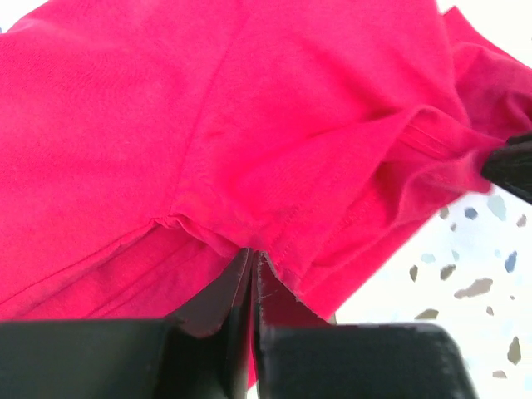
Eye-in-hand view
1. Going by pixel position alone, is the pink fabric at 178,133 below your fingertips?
No.
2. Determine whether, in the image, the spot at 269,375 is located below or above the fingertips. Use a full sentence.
In the image, the spot at 269,375 is below the fingertips.
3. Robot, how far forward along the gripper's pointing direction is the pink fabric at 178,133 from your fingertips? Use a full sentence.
The forward offset of the pink fabric at 178,133 from the gripper's fingertips along the tool axis is 4.0 cm.
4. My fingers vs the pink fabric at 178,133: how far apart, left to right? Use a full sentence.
The lateral offset of the pink fabric at 178,133 from the gripper fingertips is 3.4 cm left.
